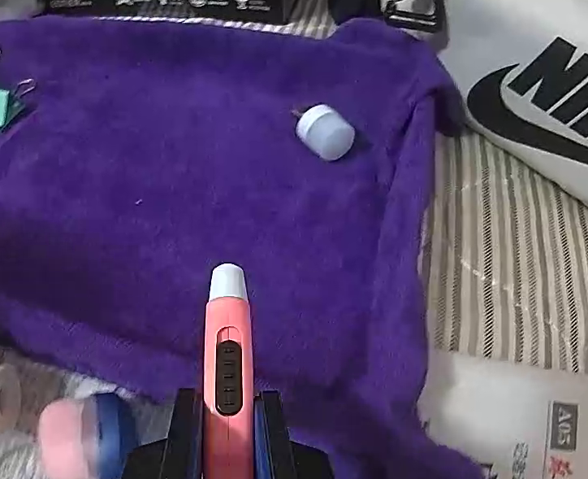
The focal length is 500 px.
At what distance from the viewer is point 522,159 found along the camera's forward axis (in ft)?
0.895

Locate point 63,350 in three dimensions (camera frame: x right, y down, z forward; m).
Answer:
(-0.085, 0.041, 0.167)

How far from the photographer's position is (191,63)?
0.296 meters

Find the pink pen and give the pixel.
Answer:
(231, 416)

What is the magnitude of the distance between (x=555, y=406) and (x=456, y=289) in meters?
0.072

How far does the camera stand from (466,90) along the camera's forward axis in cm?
26.0

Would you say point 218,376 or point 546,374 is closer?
point 218,376

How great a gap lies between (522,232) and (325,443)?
0.163m

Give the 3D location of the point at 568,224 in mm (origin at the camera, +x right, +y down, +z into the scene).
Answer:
(158, -11, 254)

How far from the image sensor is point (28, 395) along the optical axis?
184 mm

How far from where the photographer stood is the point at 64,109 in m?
0.289

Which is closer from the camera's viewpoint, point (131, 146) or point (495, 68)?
point (495, 68)

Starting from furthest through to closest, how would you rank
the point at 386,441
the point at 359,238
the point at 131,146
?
1. the point at 131,146
2. the point at 359,238
3. the point at 386,441

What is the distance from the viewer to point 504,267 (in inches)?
9.23

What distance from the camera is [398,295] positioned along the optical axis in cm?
18.2

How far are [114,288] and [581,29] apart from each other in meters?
0.253

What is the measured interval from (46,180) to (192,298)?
117 mm

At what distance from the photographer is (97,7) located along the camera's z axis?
0.364 meters
